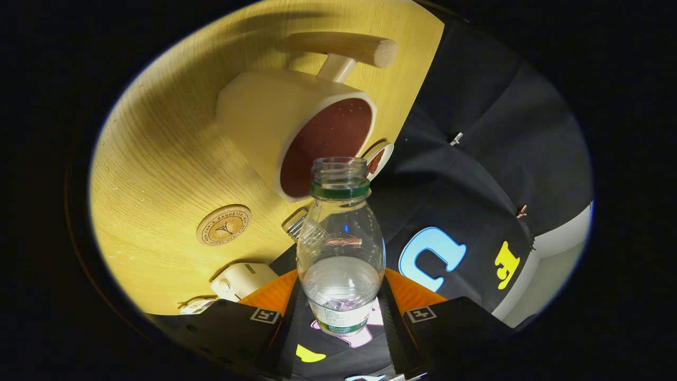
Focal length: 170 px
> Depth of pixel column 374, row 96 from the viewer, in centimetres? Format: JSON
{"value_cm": 26}
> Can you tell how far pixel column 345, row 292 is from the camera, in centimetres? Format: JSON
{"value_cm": 9}
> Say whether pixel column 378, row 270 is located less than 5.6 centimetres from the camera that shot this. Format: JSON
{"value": false}
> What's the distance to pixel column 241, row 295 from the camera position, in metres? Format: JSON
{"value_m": 0.25}
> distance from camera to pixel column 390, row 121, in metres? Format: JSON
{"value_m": 0.43}
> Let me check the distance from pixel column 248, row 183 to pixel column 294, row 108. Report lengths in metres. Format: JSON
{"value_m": 0.17}
